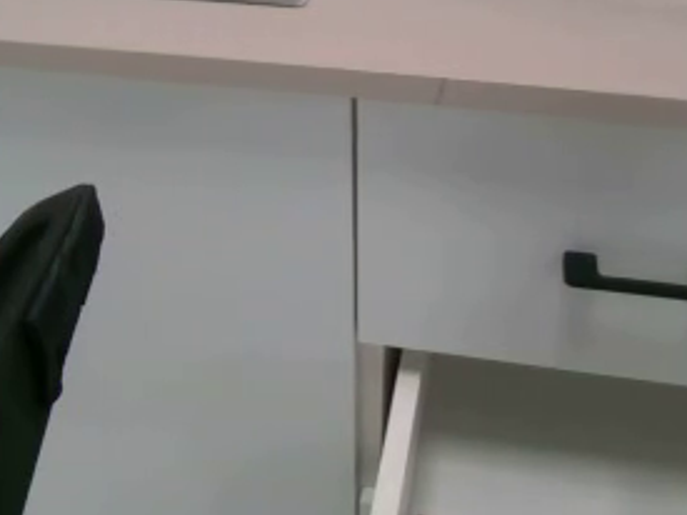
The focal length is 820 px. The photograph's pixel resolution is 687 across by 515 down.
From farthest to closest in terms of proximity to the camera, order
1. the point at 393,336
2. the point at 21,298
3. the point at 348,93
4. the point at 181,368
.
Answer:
the point at 181,368 > the point at 393,336 > the point at 348,93 > the point at 21,298

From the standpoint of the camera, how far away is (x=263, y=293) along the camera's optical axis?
0.590m

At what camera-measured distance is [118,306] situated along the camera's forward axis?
0.631 metres

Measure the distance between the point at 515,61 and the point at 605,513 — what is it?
428 mm

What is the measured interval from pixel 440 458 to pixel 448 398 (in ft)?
0.210

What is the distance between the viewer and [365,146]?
1.610 feet

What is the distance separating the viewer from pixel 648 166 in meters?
0.464

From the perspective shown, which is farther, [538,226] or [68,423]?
[68,423]

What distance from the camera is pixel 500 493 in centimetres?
70.9

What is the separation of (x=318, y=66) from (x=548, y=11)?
15.3 cm

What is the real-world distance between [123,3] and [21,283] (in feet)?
1.454

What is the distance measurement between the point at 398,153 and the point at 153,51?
0.497ft

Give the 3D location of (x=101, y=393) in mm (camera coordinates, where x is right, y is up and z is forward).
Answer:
(-210, -118, 712)

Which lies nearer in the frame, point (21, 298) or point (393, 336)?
point (21, 298)

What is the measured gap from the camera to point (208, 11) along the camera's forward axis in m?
0.497

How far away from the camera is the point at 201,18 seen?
1.612 feet

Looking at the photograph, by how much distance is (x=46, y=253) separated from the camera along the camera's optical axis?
4.31 inches

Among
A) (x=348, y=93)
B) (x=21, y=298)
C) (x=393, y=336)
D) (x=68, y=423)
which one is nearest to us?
(x=21, y=298)

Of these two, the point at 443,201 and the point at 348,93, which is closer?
the point at 348,93

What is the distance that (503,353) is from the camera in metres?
0.586

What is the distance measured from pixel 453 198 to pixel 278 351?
0.203m

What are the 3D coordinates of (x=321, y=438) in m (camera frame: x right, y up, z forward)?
(-0.019, -0.154, 0.693)

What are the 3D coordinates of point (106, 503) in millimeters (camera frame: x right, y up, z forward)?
(-243, -252, 838)
